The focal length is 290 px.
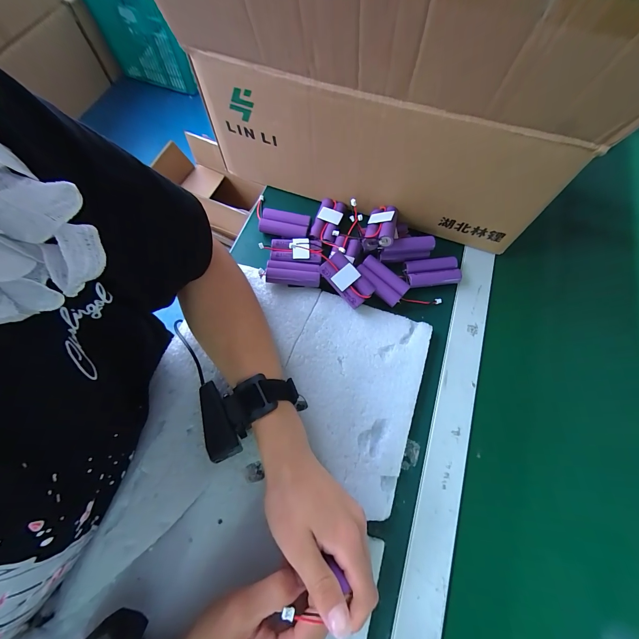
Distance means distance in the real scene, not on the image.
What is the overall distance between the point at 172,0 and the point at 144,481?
1.375 ft

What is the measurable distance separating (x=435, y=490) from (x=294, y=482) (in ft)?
0.513

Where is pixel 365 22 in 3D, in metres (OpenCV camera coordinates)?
(0.033, -0.213, 0.210)

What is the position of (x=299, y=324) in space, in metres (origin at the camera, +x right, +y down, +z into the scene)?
(-0.024, 0.006, 0.348)

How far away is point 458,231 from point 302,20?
0.901 ft

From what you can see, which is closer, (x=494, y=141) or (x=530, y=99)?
(x=530, y=99)

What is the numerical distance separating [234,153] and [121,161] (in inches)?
8.70

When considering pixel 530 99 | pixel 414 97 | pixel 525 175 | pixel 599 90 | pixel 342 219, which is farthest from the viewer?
pixel 342 219

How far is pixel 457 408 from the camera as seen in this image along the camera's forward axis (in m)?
0.327

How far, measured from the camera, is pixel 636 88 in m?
0.196

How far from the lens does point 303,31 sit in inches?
9.14

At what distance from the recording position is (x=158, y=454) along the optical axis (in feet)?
0.924

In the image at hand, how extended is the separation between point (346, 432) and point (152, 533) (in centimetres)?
19.2

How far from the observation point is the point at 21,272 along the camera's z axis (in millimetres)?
146

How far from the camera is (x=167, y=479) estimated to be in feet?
0.895

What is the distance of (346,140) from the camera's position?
335 millimetres

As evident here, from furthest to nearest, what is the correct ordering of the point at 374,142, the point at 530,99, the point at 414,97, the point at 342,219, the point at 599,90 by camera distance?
the point at 342,219
the point at 374,142
the point at 414,97
the point at 530,99
the point at 599,90

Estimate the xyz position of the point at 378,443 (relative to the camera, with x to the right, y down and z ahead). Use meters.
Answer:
(0.061, 0.128, 0.304)

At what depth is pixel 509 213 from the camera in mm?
333

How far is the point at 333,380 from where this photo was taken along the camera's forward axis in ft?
1.071

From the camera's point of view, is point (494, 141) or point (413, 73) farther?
point (494, 141)

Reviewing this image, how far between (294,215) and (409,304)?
19.3 cm

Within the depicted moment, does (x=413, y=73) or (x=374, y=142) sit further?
(x=374, y=142)
